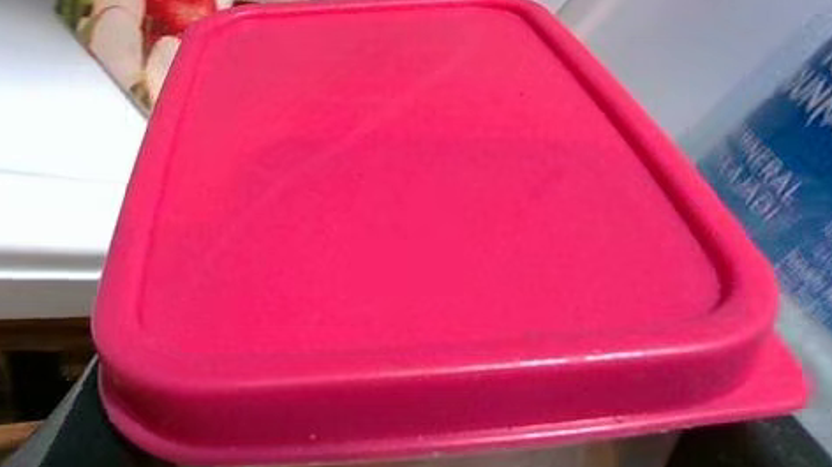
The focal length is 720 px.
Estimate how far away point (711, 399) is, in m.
0.061
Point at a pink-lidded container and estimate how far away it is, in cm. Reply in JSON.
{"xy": [423, 289], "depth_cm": 6.5}
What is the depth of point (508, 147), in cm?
8.1
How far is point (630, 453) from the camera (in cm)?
6.8
